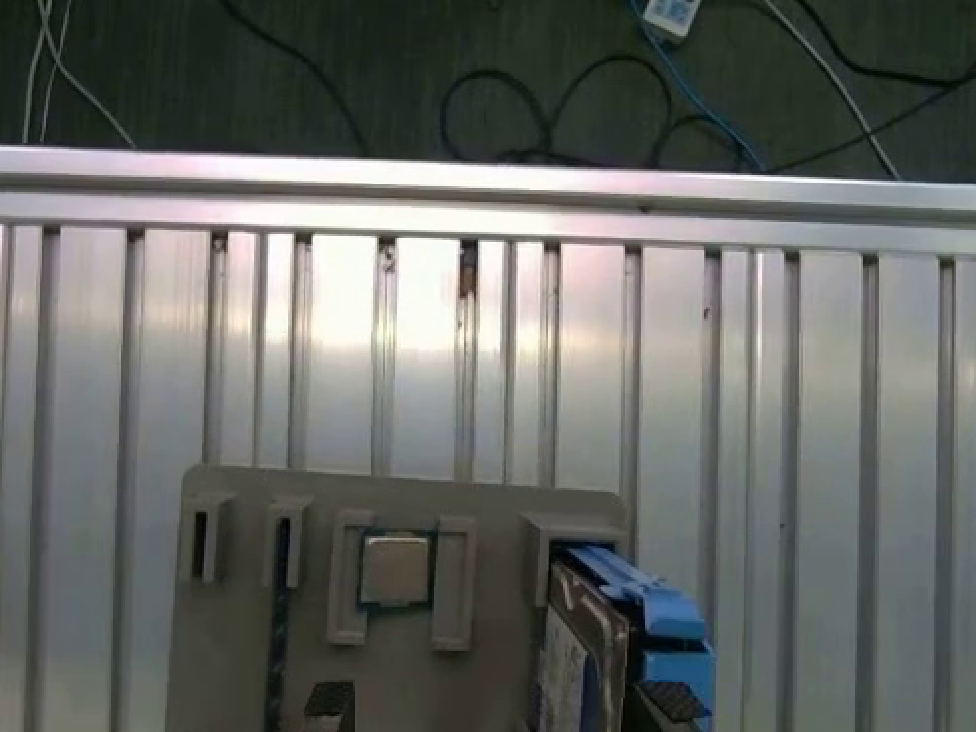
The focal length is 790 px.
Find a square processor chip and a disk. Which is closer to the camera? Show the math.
Square processor chip: at (393, 570), depth ≈ 35.8 cm
Disk: at (576, 685), depth ≈ 27.4 cm
Comparison: 27.4 < 35.8
Closer to the camera: disk
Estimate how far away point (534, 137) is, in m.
1.242
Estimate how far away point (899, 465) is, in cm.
38.7
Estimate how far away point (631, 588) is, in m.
0.238
